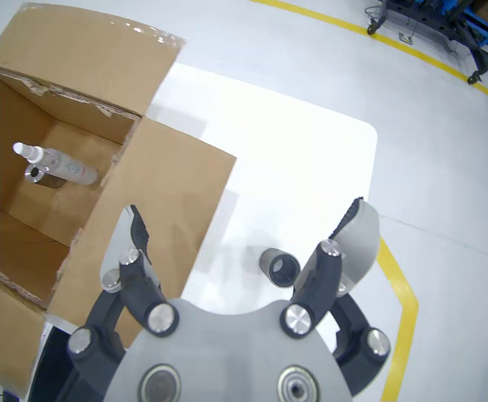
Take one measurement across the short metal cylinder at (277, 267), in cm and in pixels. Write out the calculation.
Physical size ≈ 4.7 cm
Endpoints: (270, 281), (286, 252)
Apparent size = √((286 − 270)² + (281 − 252)²) = 33 px
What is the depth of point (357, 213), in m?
0.086
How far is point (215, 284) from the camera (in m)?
0.322
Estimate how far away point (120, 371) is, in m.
0.045
